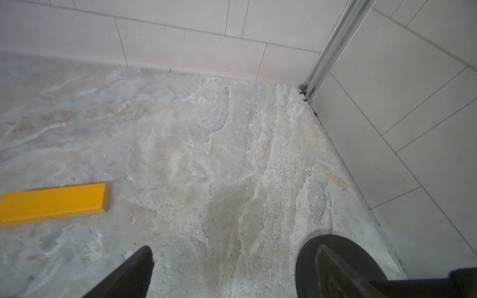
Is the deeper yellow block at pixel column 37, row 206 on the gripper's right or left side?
Left.
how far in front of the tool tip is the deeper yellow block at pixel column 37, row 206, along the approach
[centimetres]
7.1 centimetres.
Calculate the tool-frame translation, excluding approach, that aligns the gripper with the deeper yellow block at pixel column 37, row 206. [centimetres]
Left 20.4 centimetres, down 3.2 centimetres.
